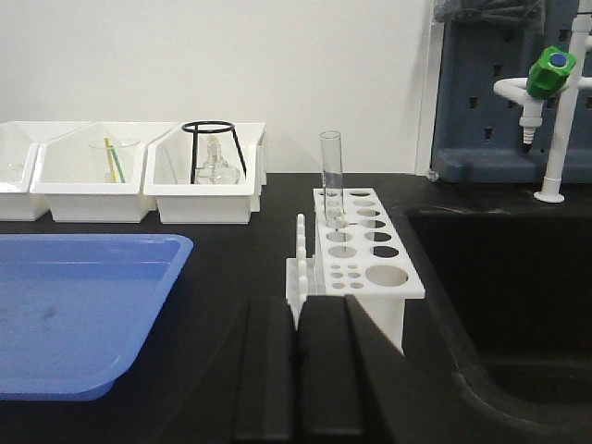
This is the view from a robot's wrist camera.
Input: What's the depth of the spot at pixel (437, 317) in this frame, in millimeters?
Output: Estimated at 453mm.
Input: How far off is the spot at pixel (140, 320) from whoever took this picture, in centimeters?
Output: Depth: 39.7cm.
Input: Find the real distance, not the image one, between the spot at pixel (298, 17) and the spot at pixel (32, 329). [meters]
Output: 0.652m
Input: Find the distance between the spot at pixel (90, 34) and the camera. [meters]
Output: Approximately 0.851m.
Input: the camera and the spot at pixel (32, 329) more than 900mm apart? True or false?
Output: false
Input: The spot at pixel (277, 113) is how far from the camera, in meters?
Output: 0.889m.
